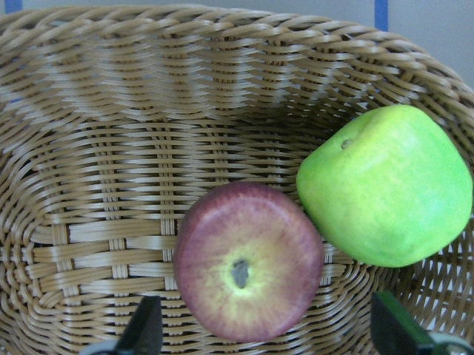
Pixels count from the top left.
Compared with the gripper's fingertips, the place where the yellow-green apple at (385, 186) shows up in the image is higher.
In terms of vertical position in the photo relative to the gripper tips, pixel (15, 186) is further up.
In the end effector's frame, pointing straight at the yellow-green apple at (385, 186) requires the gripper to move up.
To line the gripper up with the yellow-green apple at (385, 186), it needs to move 6 cm right.
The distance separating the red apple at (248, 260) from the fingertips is 2 cm.
